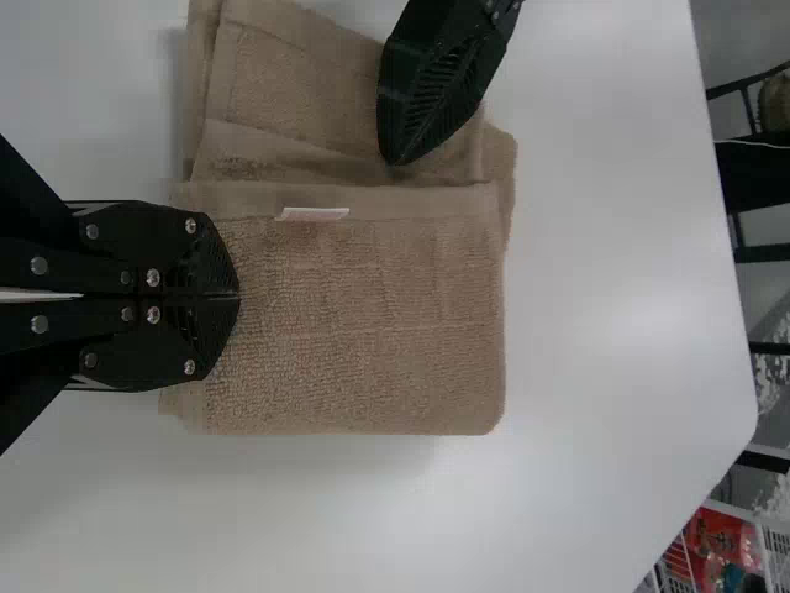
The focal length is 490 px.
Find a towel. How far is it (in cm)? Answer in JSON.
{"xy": [368, 332], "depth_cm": 24.3}
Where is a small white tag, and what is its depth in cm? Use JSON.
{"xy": [294, 215], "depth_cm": 22.7}
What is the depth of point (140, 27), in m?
0.22
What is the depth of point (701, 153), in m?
0.54
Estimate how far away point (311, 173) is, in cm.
24.9
